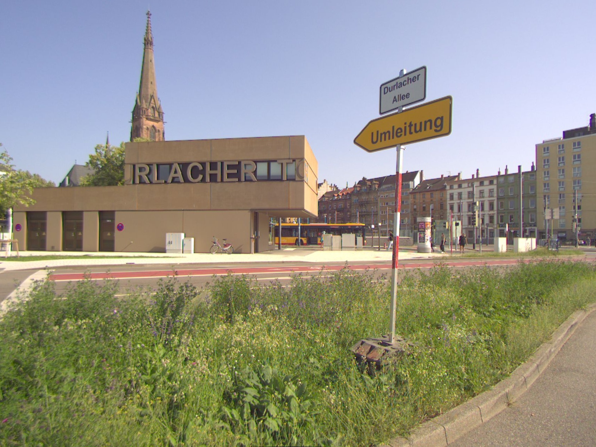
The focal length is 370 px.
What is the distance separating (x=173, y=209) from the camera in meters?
25.2

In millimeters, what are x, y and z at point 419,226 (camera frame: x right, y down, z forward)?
(9994, 232, 30225)

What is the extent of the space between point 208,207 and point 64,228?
11.3 meters

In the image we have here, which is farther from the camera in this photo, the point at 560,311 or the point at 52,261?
the point at 52,261

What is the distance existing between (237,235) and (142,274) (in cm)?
1312

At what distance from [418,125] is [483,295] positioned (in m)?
5.30

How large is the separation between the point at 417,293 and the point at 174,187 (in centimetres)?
2152

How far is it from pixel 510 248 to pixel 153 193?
86.6 ft

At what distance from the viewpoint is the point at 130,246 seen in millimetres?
25618

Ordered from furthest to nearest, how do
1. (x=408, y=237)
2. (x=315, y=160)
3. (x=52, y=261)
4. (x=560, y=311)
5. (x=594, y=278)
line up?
1. (x=408, y=237)
2. (x=315, y=160)
3. (x=52, y=261)
4. (x=594, y=278)
5. (x=560, y=311)

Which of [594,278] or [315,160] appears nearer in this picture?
[594,278]

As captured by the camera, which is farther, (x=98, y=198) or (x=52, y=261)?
(x=98, y=198)

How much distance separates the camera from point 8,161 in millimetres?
19187

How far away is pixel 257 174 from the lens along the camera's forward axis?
27070 millimetres

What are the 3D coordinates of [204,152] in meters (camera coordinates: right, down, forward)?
(-6.38, -4.64, 24.95)

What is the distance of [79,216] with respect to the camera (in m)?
26.6

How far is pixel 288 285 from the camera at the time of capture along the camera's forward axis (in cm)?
654

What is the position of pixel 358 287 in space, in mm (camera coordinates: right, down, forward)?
(1106, 1126, 6769)

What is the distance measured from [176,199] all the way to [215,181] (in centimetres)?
306

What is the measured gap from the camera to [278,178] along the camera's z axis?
24.1 m

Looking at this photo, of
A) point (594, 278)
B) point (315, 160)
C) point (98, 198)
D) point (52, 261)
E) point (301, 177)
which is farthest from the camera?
point (315, 160)

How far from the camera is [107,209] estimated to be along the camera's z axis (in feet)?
85.4

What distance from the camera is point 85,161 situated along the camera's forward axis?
73.9 metres
